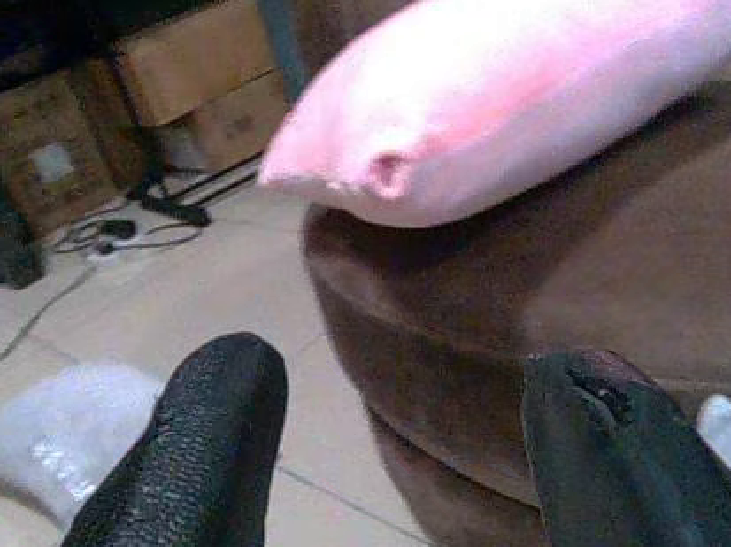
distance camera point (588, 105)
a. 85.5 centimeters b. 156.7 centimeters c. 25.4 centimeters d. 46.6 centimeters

d

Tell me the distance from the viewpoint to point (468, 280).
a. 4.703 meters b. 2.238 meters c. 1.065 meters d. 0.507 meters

d

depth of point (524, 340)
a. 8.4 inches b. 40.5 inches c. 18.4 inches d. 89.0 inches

c

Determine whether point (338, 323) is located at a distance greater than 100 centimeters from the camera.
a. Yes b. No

b

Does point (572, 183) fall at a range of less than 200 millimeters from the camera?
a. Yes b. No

b

